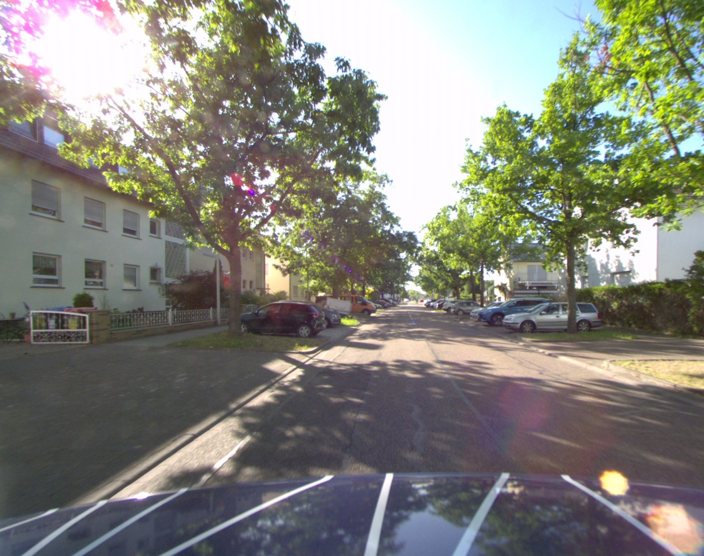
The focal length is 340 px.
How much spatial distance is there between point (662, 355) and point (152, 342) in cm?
1614

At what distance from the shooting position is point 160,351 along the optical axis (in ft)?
34.9

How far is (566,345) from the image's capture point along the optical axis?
1156 cm

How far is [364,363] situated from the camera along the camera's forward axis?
29.8 feet

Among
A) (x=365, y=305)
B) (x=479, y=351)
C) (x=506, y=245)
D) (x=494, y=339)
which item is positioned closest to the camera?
(x=479, y=351)

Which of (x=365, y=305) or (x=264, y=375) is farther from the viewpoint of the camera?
(x=365, y=305)

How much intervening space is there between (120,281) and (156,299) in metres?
2.65

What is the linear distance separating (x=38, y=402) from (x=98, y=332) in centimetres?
593

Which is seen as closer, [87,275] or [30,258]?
[30,258]

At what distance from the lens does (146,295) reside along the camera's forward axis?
20.3m

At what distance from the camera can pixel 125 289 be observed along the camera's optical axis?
62.7 feet

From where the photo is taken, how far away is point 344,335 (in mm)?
16567

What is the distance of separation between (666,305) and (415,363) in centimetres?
1182

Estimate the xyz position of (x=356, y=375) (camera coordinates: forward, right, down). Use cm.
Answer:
(775, 15, 224)

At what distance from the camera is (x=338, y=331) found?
60.4 ft

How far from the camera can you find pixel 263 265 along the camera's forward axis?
36553mm

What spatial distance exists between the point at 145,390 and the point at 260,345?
5.18m

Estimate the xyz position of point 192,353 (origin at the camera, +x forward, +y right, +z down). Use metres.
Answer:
(10.62, -4.61, 2.26)

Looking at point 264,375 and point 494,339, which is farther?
point 494,339

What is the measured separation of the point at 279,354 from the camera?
414 inches

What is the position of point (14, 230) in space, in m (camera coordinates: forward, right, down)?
(14.10, -12.04, -1.65)

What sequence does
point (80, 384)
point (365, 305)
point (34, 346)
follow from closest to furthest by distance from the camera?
point (80, 384) → point (34, 346) → point (365, 305)

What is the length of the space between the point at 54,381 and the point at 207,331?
28.8 feet
